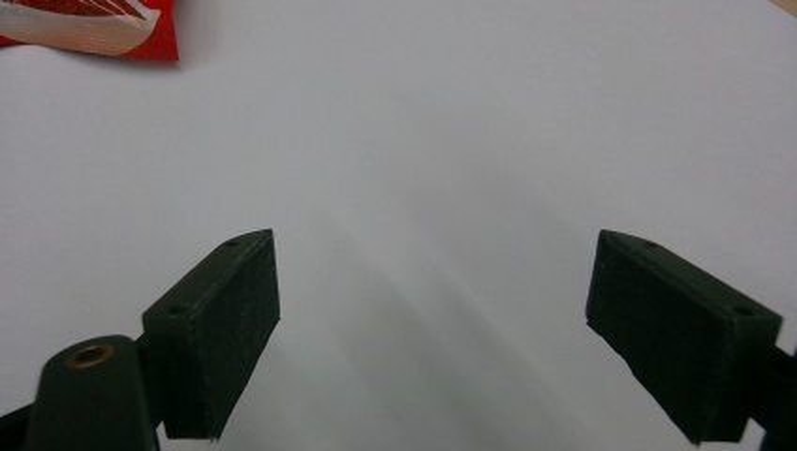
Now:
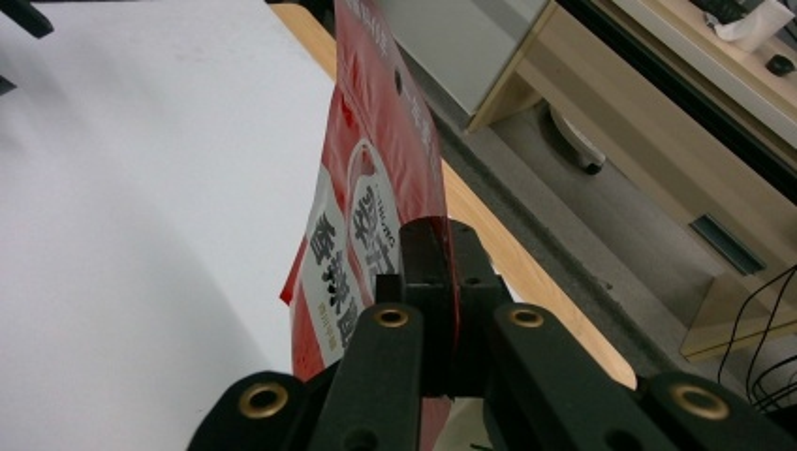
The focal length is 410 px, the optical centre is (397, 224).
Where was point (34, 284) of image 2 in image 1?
[76, 199]
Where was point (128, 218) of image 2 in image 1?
[242, 62]
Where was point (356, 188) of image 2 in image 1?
out of view
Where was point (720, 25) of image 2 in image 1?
out of view
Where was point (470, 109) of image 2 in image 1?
out of view
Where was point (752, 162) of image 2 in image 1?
out of view
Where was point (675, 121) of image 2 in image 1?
out of view
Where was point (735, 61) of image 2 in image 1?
out of view
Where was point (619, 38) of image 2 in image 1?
out of view
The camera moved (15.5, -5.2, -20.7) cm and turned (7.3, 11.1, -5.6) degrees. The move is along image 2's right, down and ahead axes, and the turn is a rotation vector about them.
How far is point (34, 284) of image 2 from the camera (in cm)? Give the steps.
Same point in image 1: (76, 199)
Lens distortion: small
With the camera's turn undone = (76, 199) rotated by (-7.3, -11.1, 5.6) degrees = (-72, 210)
Parallax in x = -72 - 34 = -106 px
Pixels from centre = -72 - 397 = -469 px
Depth = (focal length * move right - pixels from centre * move ahead) / parallax = (410 * 15.5 - (-469) * (-20.7)) / (-106) = (6355 - 9708.3) / (-106) = -3353.3 / (-106) = 31.6 cm
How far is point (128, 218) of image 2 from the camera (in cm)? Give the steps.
Same point in image 1: (242, 62)
Lens distortion: small
With the camera's turn undone = (242, 62) rotated by (-7.3, -11.1, 5.6) degrees = (168, 89)
Parallax in y = 89 - 218 = -129 px
Pixels from centre = 89 - 224 = -135 px
Depth = (focal length * move down - pixels from centre * move ahead) / parallax = (410 * (-5.2) - (-135) * (-20.7)) / (-129) = (-2132 - 2794.5) / (-129) = -4926.5 / (-129) = 38.2 cm
